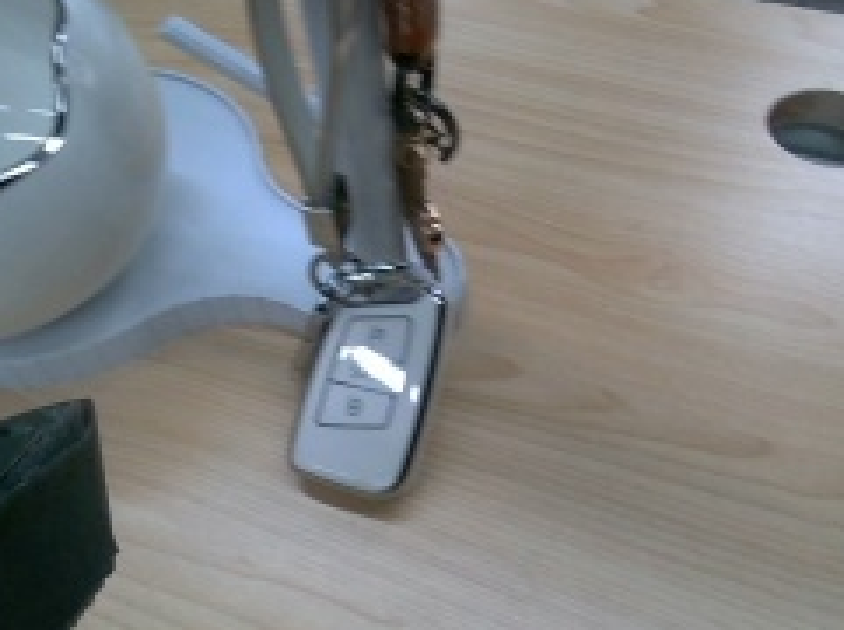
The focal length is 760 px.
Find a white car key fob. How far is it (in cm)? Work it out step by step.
Pixel: (379, 351)
Opposite edges: (346, 486), (392, 303)
Apparent size = sqrt((392 - 346)**2 + (486 - 303)**2) = 189 px
Physical size ~ 5.7 cm
Depth = focal length * physical size / apparent size = 760 * 5.7 / 189 = 22.9 cm
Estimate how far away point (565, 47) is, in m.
0.360
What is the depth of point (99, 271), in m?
0.244
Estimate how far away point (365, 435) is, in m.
0.228
